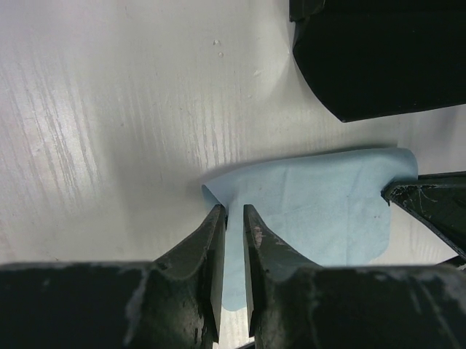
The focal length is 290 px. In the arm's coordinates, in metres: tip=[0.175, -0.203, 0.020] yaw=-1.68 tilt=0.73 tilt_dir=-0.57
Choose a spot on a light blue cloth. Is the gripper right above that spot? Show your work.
Light blue cloth: at (321, 201)
Going straight down, the gripper lands at: (227, 205)
Error right in the image ~ 0.064 m
Error up in the image ~ -0.007 m
Image right, in the arm's axes = (cos(yaw), sin(yaw)) = (cos(-1.68), sin(-1.68)) = (-0.109, -0.994)
Image up, in the arm's axes = (-sin(yaw), cos(yaw)) = (0.994, -0.109)
Move = error right * image right + error up * image up = 0.064 * (-0.109, -0.994) + (-0.007) * (0.994, -0.109) = (-0.014, -0.063) m
Target = tip + move = (0.175, -0.203) + (-0.014, -0.063) = (0.161, -0.266) m
Length of the move = sqrt((-0.014)**2 + (-0.063)**2) = 0.065 m
Lined up (within 0.02 m)? 0.065 >= 0.02, so no
